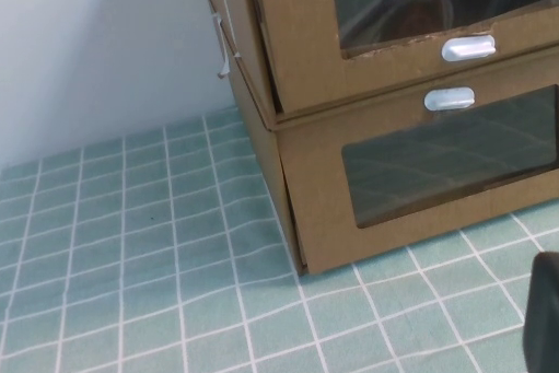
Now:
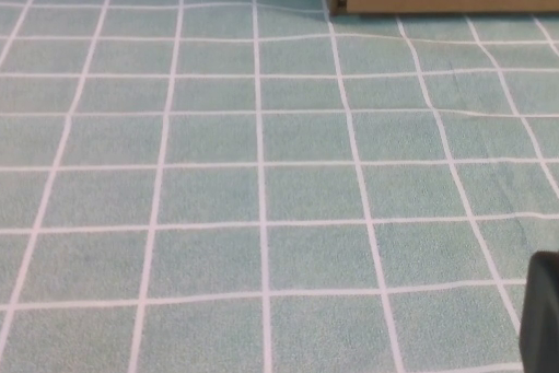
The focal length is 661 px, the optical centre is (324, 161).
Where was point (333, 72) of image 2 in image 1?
[311, 339]
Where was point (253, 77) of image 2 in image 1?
[249, 364]
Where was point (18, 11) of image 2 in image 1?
[54, 349]
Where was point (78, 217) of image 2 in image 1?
out of view
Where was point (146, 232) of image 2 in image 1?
out of view
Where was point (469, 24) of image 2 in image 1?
[410, 253]
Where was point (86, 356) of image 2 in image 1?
out of view
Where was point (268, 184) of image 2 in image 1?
out of view
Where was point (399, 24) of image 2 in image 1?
[355, 269]
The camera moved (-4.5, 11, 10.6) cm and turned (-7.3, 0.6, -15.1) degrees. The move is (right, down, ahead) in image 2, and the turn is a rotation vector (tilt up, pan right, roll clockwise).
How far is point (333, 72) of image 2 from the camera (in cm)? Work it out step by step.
Same point in image 1: (311, 339)
Lens distortion: small
Without the rotation = (311, 339) rotated by (7.3, -0.6, 15.1) degrees = (271, 242)
Shift in y = 242 - 72 = 170 px
Pixels from centre = 242 - 161 = 81 px
Depth = (focal length * move down - pixels from centre * move ahead) / shift = (661 * 11 - 81 * 10.6) / 170 = (7271 - 858.6) / 170 = 6412.4 / 170 = 37.7 cm
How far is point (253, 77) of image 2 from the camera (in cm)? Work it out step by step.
Same point in image 1: (249, 364)
Lens distortion: small
Without the rotation = (249, 364) rotated by (7.3, -0.6, 15.1) degrees = (206, 250)
Shift in y = 250 - 77 = 173 px
Pixels from centre = 250 - 161 = 89 px
Depth = (focal length * move down - pixels from centre * move ahead) / shift = (661 * 11 - 89 * 10.6) / 173 = (7271 - 943.4) / 173 = 6327.6 / 173 = 36.6 cm
